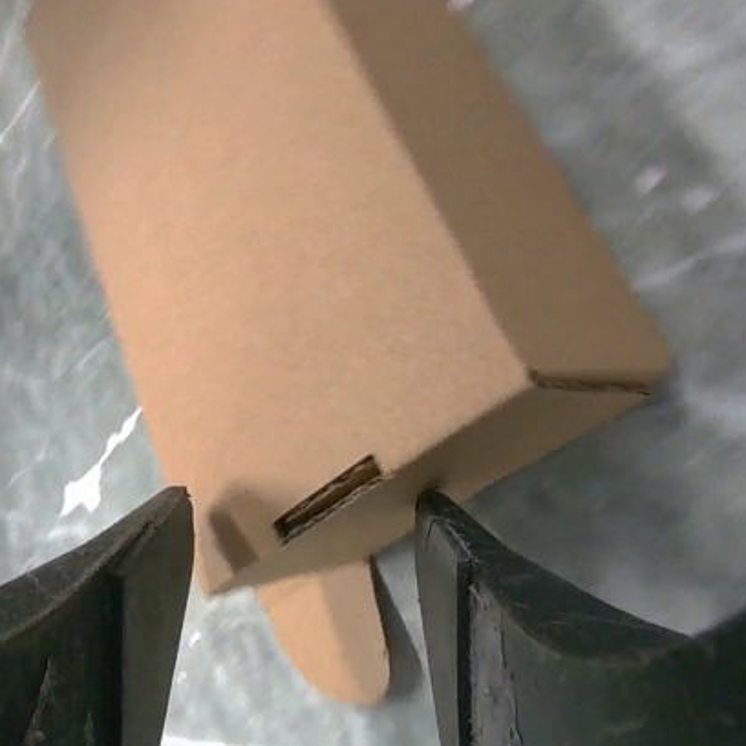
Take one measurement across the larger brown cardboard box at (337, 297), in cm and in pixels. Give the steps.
True size: about 10.6 cm
Opposite edges: (131, 366), (584, 216)
Size in pixels = sqrt((584 - 131)^2 + (366 - 216)^2) = 477 px
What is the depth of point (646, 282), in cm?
14.3
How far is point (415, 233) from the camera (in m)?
0.12
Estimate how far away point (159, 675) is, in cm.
12.7
